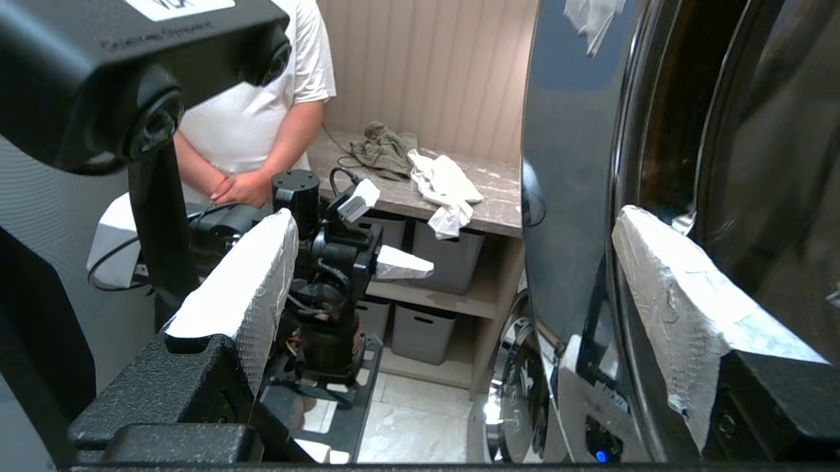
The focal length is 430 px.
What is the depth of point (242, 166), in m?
1.070
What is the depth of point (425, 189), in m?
1.344
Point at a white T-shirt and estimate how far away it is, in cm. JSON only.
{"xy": [228, 128], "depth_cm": 102.9}
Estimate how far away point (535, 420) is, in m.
0.967
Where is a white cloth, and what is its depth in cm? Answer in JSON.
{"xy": [444, 185], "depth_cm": 135.2}
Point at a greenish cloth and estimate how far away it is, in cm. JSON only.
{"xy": [380, 153], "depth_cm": 144.4}
